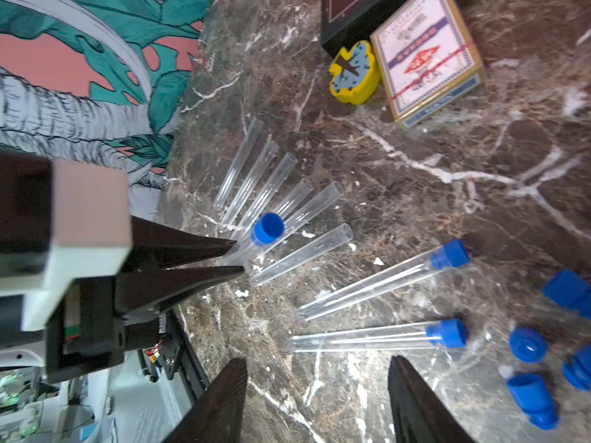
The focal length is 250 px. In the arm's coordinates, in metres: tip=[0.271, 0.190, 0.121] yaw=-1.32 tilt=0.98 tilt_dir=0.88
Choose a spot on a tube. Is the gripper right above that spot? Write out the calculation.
Tube: at (426, 265)
Spot straight below the gripper: (417, 339)
Error right in the image ~ 0.011 m
Error up in the image ~ 0.047 m
Image right, in the arm's axes = (cos(yaw), sin(yaw)) = (cos(-1.32), sin(-1.32)) = (0.248, -0.969)
Image up, in the arm's axes = (-sin(yaw), cos(yaw)) = (0.969, 0.248)
Move = error right * image right + error up * image up = 0.011 * (0.248, -0.969) + 0.047 * (0.969, 0.248) = (0.048, 0.001) m
Target = tip + move = (0.271, 0.190) + (0.048, 0.001) = (0.319, 0.191) m
Length of the move = sqrt(0.048**2 + 0.001**2) = 0.048 m
Lined up (within 0.02 m)? 0.048 >= 0.02, so no
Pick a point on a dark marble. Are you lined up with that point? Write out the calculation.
Dark marble: at (534, 171)
Spot straight below the gripper: (417, 339)
Error right in the image ~ 0.078 m
Error up in the image ~ 0.092 m
Image right, in the arm's axes = (cos(yaw), sin(yaw)) = (cos(-1.32), sin(-1.32)) = (0.248, -0.969)
Image up, in the arm's axes = (-sin(yaw), cos(yaw)) = (0.969, 0.248)
Move = error right * image right + error up * image up = 0.078 * (0.248, -0.969) + 0.092 * (0.969, 0.248) = (0.108, -0.053) m
Target = tip + move = (0.271, 0.190) + (0.108, -0.053) = (0.379, 0.137) m
Length of the move = sqrt(0.108**2 + (-0.053)**2) = 0.120 m
Lined up (within 0.02 m)? 0.120 >= 0.02, so no
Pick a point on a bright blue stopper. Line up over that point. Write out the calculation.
Bright blue stopper: at (566, 289)
Spot straight below the gripper: (417, 339)
Error right in the image ~ 0.080 m
Error up in the image ~ 0.029 m
Image right, in the arm's axes = (cos(yaw), sin(yaw)) = (cos(-1.32), sin(-1.32)) = (0.248, -0.969)
Image up, in the arm's axes = (-sin(yaw), cos(yaw)) = (0.969, 0.248)
Move = error right * image right + error up * image up = 0.080 * (0.248, -0.969) + 0.029 * (0.969, 0.248) = (0.048, -0.070) m
Target = tip + move = (0.271, 0.190) + (0.048, -0.070) = (0.319, 0.120) m
Length of the move = sqrt(0.048**2 + (-0.070)**2) = 0.085 m
Lined up before moving (within 0.02 m)? 0.085 >= 0.02, so no
